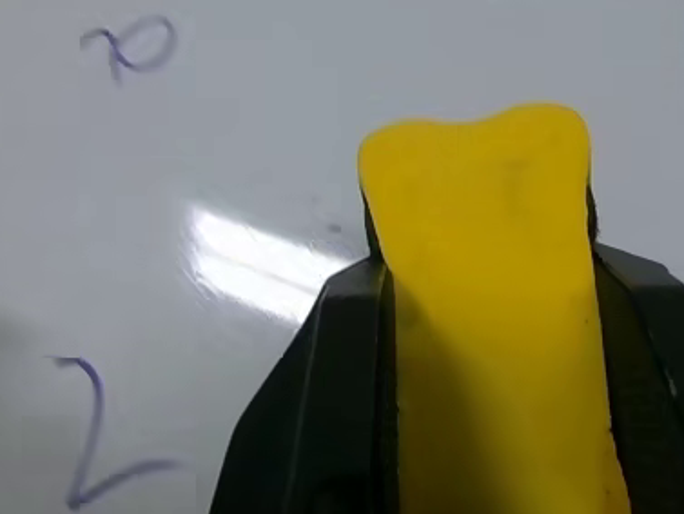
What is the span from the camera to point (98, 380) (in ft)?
0.577

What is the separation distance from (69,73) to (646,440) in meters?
0.194

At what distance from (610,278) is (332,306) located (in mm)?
34

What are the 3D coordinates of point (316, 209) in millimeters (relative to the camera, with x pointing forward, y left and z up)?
(173, 6, 11)

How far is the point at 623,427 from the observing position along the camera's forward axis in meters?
0.078

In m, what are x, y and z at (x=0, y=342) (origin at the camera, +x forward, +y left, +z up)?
(0.188, 0.084, -0.021)

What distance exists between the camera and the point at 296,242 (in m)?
0.171

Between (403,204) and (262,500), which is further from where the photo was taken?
(403,204)

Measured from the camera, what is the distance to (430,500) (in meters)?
0.083

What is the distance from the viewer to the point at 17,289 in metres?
0.192

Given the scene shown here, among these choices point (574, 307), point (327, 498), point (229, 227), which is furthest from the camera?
point (229, 227)

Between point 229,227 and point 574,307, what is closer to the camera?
point 574,307

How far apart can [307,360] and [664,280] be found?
0.138 ft

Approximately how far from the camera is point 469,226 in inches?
3.71

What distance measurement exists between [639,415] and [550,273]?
0.022 metres

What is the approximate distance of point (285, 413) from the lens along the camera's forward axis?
7.0 centimetres

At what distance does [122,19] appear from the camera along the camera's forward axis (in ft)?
0.701

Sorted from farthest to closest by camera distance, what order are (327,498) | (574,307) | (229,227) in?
1. (229,227)
2. (574,307)
3. (327,498)

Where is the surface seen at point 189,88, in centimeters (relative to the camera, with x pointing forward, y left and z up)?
(19.8, 4.1, 4.6)

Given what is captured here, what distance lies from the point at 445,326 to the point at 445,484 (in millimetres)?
18

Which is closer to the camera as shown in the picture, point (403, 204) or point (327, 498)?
point (327, 498)

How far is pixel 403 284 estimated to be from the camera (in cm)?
9.3
